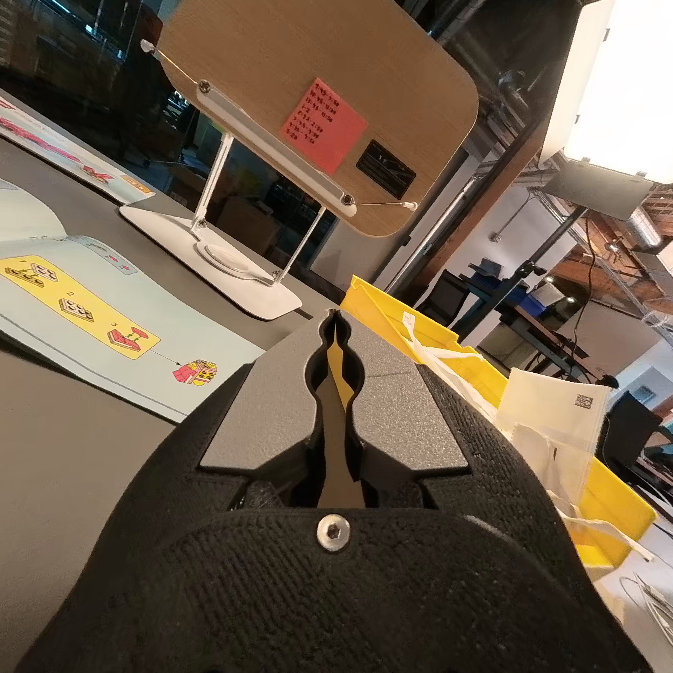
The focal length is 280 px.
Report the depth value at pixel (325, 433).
24.1 centimetres
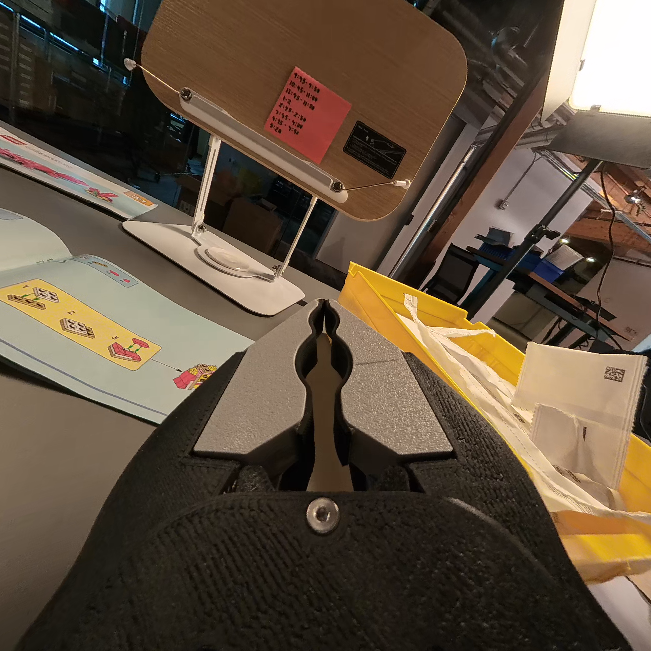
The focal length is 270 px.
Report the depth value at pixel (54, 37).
255.4 centimetres
